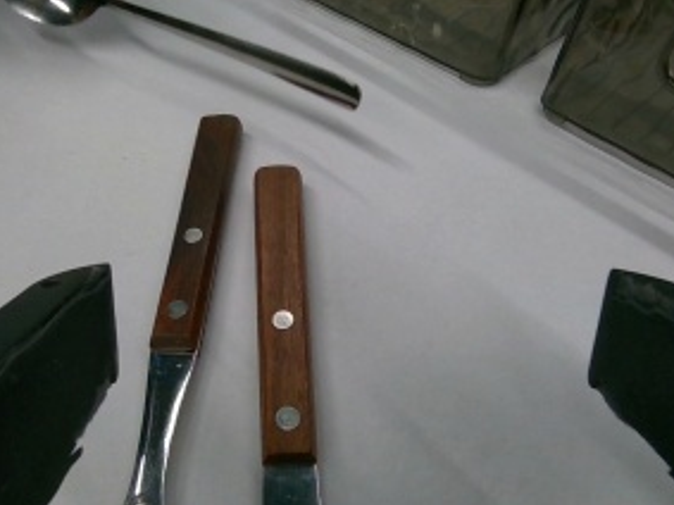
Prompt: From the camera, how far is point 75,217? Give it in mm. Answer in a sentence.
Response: The camera is 173 millimeters from point 75,217.

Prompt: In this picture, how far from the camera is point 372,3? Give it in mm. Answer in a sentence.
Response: Point 372,3 sits about 239 millimeters away.

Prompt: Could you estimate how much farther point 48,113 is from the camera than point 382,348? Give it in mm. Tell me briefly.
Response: Approximately 65 millimeters.

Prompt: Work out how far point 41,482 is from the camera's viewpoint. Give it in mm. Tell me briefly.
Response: Maybe 62 millimeters.

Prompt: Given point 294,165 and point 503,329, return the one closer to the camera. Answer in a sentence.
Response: Point 503,329 is the nearer one.

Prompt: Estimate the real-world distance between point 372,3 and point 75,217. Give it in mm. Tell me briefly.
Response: ~162 millimeters

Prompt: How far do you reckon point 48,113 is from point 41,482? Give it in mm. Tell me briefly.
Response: Around 192 millimeters.

